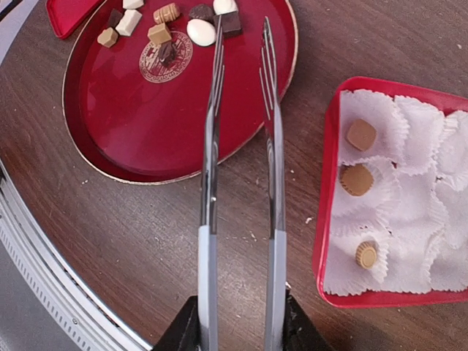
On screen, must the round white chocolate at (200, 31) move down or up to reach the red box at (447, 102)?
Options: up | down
down
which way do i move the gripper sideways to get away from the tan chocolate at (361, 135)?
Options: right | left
left
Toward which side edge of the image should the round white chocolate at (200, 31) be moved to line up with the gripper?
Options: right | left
right
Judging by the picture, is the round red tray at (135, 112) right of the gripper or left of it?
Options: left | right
left
